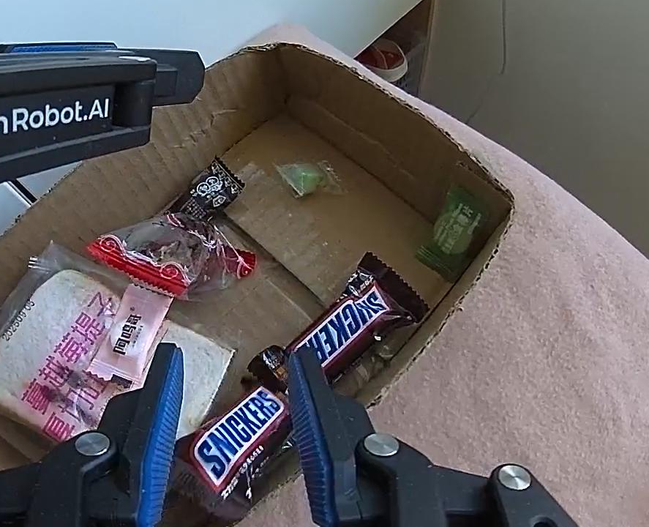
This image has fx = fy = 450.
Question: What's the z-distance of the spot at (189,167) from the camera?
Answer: about 25.0 centimetres

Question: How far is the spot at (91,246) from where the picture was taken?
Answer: about 18.2 centimetres

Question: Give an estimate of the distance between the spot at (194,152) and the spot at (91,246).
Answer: about 9.2 centimetres

